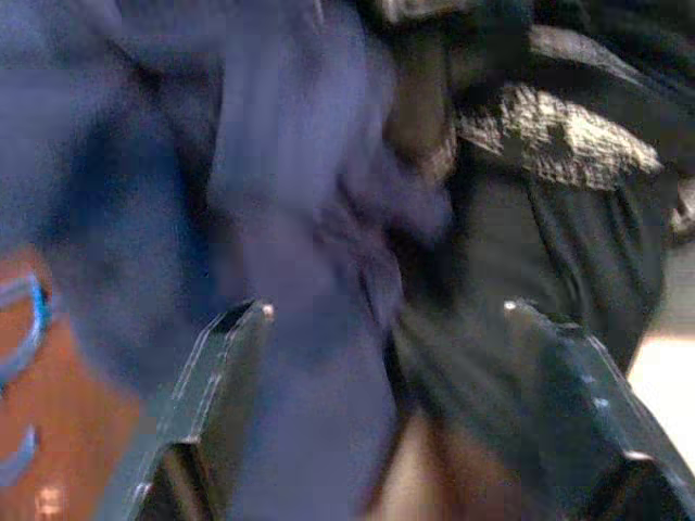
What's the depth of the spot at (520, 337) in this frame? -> Somewhere near 4.1 inches.
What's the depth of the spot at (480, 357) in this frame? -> Somewhere near 9.5 inches.
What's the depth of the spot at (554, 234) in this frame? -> Somewhere near 10.1 inches.
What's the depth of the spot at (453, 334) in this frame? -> Somewhere near 9.8 inches.
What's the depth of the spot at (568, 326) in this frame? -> Somewhere near 3.5 inches.
